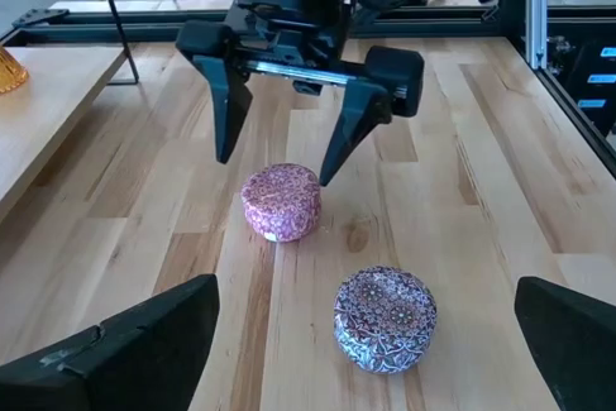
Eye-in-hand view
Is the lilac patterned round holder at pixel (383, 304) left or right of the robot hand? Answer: In the photo, the lilac patterned round holder at pixel (383, 304) is found to the right of the gripper.
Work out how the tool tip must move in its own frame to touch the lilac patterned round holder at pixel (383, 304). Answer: The fingertips will meet the lilac patterned round holder at pixel (383, 304) after a gripper-frame move of 2.1 centimetres to the right, 7.1 centimetres down and 12.3 centimetres forward.
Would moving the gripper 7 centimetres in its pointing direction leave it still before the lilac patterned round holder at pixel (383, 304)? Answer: yep
